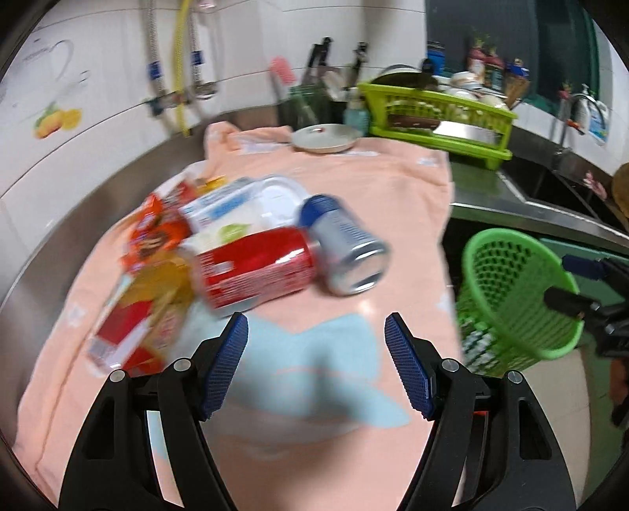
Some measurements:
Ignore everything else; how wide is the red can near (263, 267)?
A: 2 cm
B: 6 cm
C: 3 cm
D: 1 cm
B
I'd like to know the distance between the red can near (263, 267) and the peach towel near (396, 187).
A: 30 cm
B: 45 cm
A
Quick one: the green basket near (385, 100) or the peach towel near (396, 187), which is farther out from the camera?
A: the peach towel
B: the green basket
B
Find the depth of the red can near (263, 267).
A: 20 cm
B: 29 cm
A
